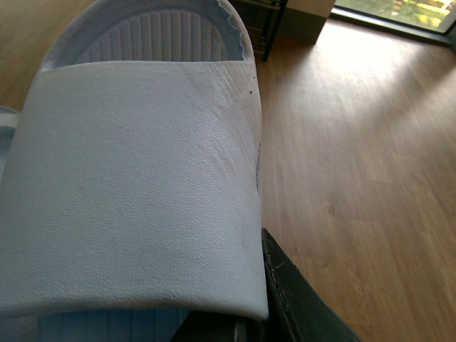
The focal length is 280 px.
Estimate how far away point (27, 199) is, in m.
0.065
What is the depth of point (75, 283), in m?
0.057
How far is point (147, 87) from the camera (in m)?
0.076
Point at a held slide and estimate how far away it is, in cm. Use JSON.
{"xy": [143, 177], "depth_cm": 6.5}
